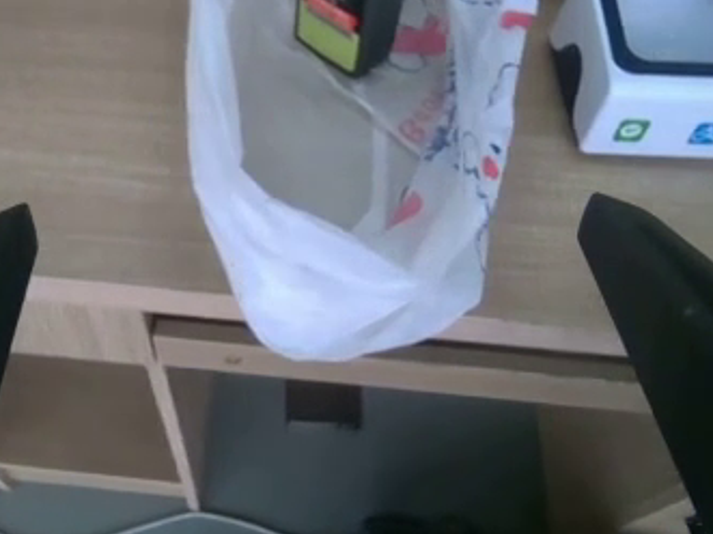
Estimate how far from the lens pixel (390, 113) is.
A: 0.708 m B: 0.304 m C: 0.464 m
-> C: 0.464 m
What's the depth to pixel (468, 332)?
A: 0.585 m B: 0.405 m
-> B: 0.405 m
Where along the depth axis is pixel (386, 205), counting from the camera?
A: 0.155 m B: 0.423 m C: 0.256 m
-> B: 0.423 m
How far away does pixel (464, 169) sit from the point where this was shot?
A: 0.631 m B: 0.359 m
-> B: 0.359 m
